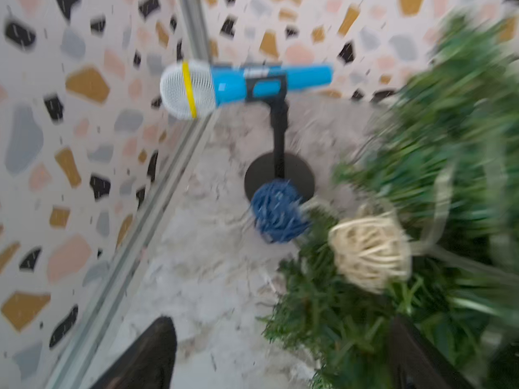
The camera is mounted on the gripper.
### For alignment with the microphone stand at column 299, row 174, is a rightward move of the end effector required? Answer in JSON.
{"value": true}

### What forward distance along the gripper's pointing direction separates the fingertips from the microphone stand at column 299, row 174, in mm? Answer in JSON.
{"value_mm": 364}

